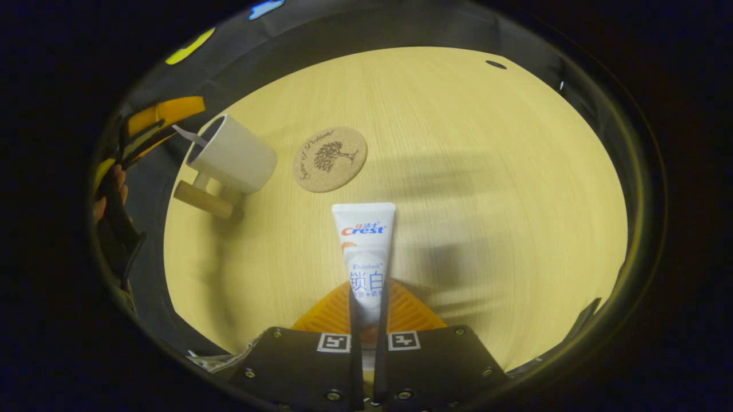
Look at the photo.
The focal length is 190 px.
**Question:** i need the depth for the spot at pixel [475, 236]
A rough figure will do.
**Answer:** 15 cm

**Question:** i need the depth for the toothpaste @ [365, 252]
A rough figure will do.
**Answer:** 14 cm

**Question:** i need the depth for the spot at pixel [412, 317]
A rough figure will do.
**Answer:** 9 cm

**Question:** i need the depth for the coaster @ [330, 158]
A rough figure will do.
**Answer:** 21 cm

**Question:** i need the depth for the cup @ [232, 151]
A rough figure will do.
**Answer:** 16 cm

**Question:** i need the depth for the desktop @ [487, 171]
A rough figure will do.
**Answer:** 16 cm

